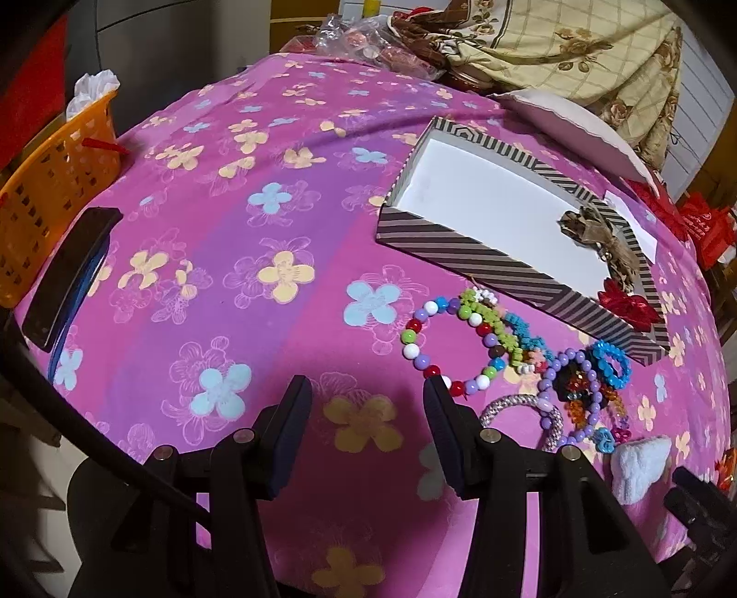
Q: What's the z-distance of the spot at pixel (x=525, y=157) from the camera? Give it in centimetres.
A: 29.2 centimetres or so.
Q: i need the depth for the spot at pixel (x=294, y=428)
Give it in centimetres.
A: I'd estimate 9.1 centimetres.
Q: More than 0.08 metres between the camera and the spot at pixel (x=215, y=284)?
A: Yes
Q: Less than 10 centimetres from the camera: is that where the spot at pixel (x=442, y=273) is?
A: No
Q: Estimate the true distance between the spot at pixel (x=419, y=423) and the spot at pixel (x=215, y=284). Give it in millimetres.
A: That's roughly 162 millimetres.
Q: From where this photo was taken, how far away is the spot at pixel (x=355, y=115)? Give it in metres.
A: The depth is 0.303 metres.
